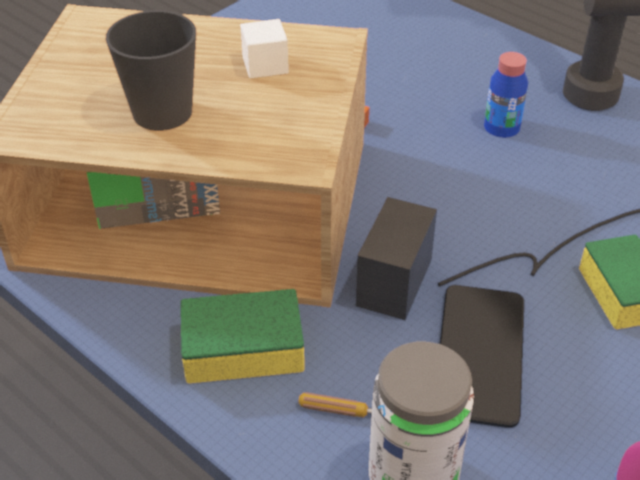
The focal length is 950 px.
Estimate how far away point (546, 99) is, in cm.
118.5
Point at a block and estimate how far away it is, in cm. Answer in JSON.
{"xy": [395, 258], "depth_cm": 88.3}
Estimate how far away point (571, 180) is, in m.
1.073
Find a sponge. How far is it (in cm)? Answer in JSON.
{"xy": [615, 277], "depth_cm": 91.1}
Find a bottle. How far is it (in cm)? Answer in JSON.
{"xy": [507, 96], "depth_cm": 108.9}
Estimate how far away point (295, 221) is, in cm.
101.2
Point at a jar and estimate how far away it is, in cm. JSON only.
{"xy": [420, 414], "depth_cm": 68.2}
